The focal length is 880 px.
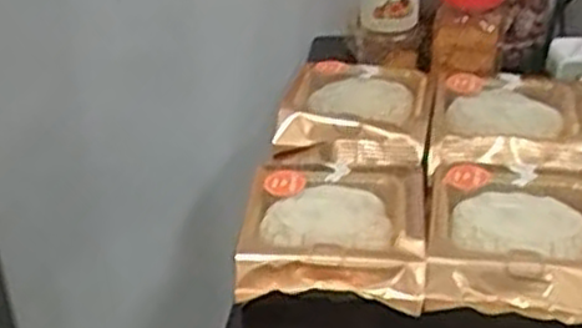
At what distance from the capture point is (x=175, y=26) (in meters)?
0.970

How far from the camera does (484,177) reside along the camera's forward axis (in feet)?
1.699

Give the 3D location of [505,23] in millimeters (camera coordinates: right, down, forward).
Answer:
(166, -110, 710)

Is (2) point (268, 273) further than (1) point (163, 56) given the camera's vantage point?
No

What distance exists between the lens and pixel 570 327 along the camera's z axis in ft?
1.434

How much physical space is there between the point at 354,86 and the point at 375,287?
0.750 ft

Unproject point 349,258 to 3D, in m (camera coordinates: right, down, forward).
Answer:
(0.030, 0.049, 0.460)

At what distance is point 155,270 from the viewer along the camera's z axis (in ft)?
3.241

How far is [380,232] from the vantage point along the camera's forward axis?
48.4 cm

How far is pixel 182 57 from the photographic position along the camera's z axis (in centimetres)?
97.2

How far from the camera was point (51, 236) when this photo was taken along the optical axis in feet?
3.491

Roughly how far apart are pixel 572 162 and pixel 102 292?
661mm

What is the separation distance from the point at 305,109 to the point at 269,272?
0.574 ft

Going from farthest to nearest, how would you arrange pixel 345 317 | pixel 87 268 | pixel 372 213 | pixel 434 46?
pixel 87 268 > pixel 434 46 > pixel 372 213 > pixel 345 317

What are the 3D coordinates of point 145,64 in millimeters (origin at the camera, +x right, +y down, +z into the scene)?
(-166, -114, 996)

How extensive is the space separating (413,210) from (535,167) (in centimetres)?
8.2

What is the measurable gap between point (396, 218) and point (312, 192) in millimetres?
54

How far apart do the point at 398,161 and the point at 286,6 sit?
1.081 ft

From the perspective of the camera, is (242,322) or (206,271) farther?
(206,271)

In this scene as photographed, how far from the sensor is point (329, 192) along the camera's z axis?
20.52 inches

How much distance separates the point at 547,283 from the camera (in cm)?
44.5

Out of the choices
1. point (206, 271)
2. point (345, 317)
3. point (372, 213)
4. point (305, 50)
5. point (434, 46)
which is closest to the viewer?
point (345, 317)

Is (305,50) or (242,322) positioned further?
(305,50)
